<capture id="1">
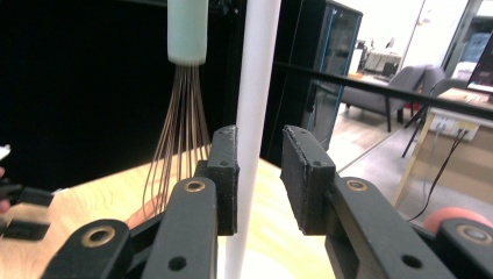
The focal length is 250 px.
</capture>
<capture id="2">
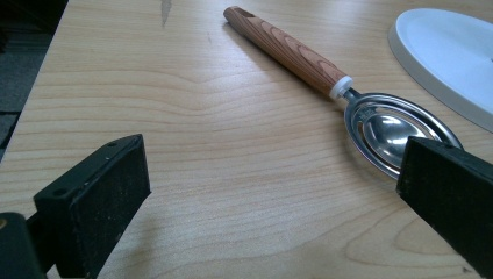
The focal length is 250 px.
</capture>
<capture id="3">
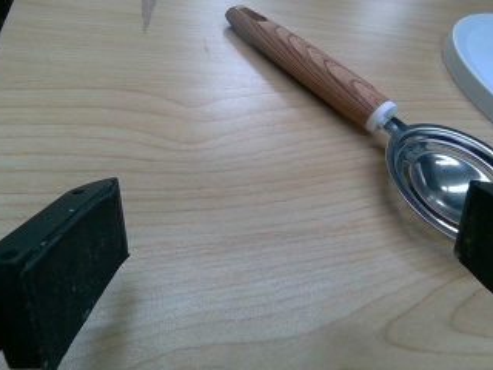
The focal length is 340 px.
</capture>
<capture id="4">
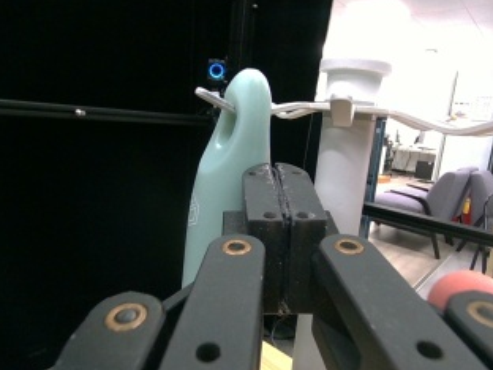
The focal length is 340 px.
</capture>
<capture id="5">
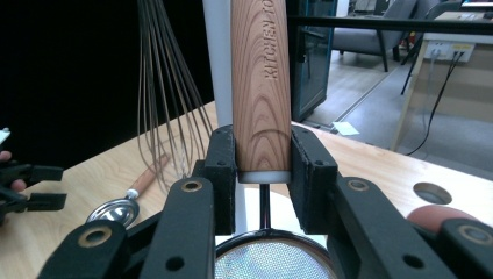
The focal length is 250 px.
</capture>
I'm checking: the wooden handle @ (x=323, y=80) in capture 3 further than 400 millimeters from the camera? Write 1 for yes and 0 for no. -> 0
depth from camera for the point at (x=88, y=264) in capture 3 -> Roughly 71 millimeters.
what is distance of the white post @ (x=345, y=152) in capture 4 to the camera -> I'd estimate 123 millimeters.
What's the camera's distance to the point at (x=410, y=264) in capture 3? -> Estimated at 130 millimeters.
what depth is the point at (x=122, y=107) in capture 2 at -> About 141 millimeters from the camera.
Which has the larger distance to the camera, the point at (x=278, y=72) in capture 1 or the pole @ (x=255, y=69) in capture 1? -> The point at (x=278, y=72) in capture 1 is farther.
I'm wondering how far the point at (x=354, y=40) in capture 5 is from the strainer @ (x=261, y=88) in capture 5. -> It's about 3098 millimeters.
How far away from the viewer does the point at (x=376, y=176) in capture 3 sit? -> The point at (x=376, y=176) in capture 3 sits about 157 millimeters away.
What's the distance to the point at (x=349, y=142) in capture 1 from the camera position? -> Somewhere near 2541 millimeters.
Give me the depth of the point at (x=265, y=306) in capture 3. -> That's 111 millimeters.
